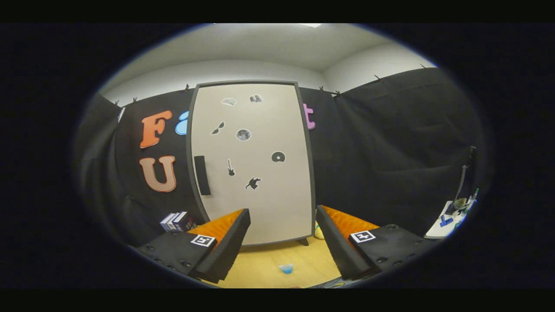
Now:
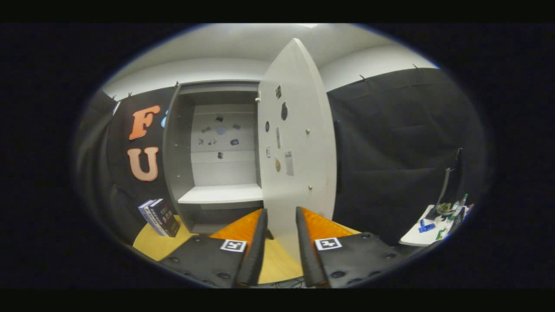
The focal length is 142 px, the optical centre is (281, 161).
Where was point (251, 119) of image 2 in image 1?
hidden
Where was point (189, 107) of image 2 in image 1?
hidden
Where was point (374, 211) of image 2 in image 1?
[396, 210]
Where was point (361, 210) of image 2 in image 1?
[384, 209]
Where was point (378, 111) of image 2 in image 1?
[396, 111]
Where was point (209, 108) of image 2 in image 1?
hidden
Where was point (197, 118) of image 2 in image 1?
hidden
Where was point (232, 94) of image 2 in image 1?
hidden
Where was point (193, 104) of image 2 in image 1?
hidden
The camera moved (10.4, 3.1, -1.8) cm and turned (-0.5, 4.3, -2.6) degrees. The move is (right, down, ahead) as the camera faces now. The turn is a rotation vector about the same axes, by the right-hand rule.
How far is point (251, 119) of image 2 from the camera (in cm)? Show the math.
Same point in image 1: hidden, so can't triangulate
Depth by eye ≈ 80.4 cm
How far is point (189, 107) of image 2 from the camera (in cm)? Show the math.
Same point in image 1: hidden, so can't triangulate
Depth by eye ≈ 58.9 cm
